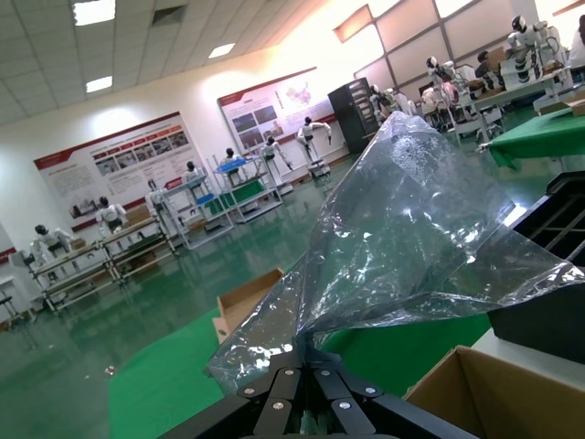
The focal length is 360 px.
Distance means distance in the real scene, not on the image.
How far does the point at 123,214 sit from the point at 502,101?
6.226m

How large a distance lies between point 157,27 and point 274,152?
3301mm

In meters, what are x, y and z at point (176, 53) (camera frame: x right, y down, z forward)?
(-2.232, -3.245, 7.030)

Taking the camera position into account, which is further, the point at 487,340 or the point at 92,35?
the point at 92,35

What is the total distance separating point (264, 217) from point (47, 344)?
13.092 feet

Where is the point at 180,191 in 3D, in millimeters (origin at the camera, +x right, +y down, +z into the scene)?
(-2242, -541, 7347)

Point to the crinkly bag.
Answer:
(411, 247)

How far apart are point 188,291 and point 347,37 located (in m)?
7.143

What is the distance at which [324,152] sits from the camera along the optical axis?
869.1 centimetres

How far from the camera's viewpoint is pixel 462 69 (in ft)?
17.570

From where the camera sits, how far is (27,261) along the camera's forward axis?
20.584 ft

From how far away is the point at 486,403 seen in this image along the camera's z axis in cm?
37.9

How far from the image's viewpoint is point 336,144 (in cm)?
885.8

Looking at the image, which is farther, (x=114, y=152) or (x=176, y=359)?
(x=114, y=152)

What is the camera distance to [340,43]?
9146 millimetres

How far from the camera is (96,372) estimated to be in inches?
134.74

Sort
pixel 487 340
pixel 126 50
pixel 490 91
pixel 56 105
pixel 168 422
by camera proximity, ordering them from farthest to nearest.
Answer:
pixel 56 105, pixel 126 50, pixel 490 91, pixel 168 422, pixel 487 340

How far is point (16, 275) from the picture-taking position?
6353mm
